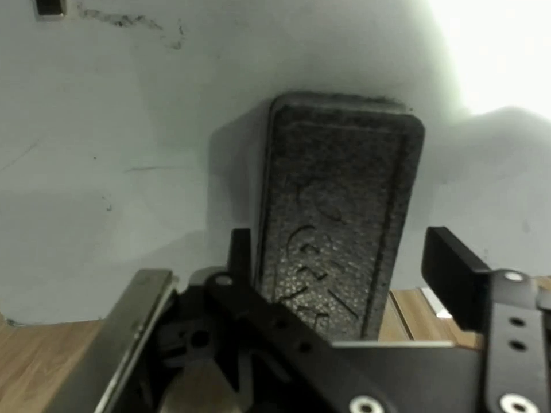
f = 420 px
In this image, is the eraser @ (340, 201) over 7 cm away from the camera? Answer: Yes
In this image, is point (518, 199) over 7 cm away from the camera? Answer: Yes
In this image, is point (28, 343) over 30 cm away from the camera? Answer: Yes
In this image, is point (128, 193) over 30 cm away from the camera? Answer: No
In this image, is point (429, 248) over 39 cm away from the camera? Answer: No
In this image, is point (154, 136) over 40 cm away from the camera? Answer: No
